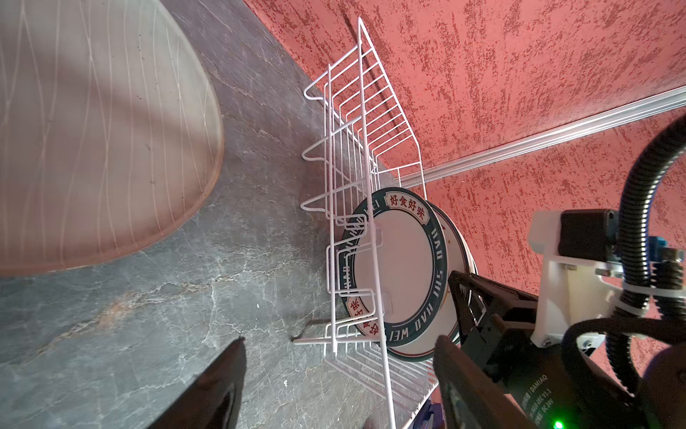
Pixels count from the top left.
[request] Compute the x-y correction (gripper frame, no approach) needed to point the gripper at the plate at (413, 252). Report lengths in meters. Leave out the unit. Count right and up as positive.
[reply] (0.085, -0.078)
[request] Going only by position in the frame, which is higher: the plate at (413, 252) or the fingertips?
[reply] The plate at (413, 252)
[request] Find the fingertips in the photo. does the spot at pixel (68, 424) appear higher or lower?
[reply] Lower
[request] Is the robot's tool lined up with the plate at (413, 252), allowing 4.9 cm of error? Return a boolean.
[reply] False
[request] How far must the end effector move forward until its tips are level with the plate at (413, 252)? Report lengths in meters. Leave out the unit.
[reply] 0.169
